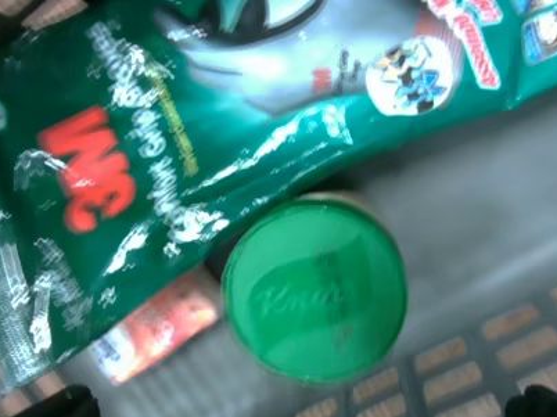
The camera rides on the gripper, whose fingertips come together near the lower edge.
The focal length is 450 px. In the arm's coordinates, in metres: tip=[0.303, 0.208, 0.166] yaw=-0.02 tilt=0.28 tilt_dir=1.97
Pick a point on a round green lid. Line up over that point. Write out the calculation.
Round green lid: at (313, 276)
Spot straight below the gripper: (328, 308)
Gap right in the image ~ -0.005 m
Gap up in the image ~ 0.011 m
Image right, in the arm's axes = (cos(yaw), sin(yaw)) = (cos(-0.02), sin(-0.02)) = (1.000, -0.020)
Image up, in the arm's axes = (-sin(yaw), cos(yaw)) = (0.020, 1.000)
Move = gap right * image right + gap up * image up = -0.005 * (1.000, -0.020) + 0.011 * (0.020, 1.000) = (-0.005, 0.011) m
New position = tip + move = (0.303, 0.208) + (-0.005, 0.011) = (0.298, 0.219) m
Length of the move = sqrt((-0.005)**2 + 0.011**2) = 0.012 m
Lined up to begin with (within 0.02 m)? 0.012 < 0.02, so yes
